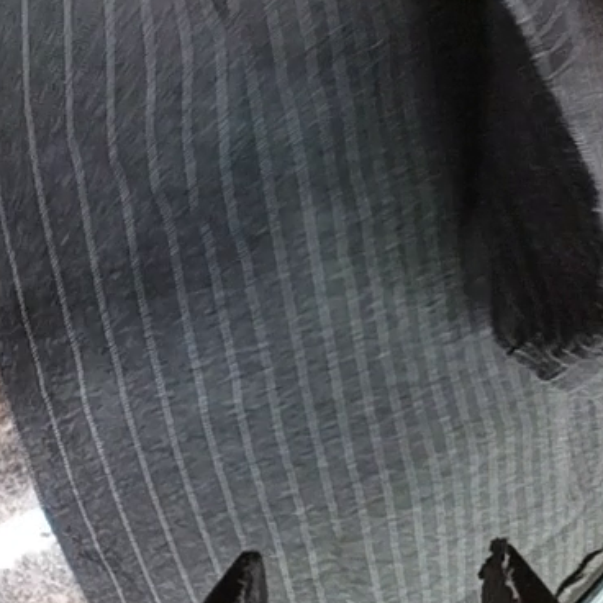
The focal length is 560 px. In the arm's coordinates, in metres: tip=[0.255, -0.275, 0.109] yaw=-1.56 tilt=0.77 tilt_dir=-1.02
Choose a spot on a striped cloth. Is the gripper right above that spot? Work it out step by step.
Striped cloth: pixel (262, 292)
Going straight down, the gripper lands at: (186, 442)
Offset right in the image ≈ 0.028 m
Offset up in the image ≈ 0.046 m
Image right, in the arm's axes = (cos(yaw), sin(yaw)) = (cos(-1.56), sin(-1.56)) = (0.011, -1.000)
Image up, in the arm's axes = (-sin(yaw), cos(yaw)) = (1.000, 0.011)
Move = offset right · image right + offset up · image up = 0.028 · (0.011, -1.000) + 0.046 · (1.000, 0.011) = (0.046, -0.027) m
Target = tip + move = (0.255, -0.275) + (0.046, -0.027) = (0.301, -0.302) m
Distance to move = √(0.046² + (-0.027)²) = 0.053 m
Lined up (within 0.02 m)? 0.053 ≥ 0.02, so no
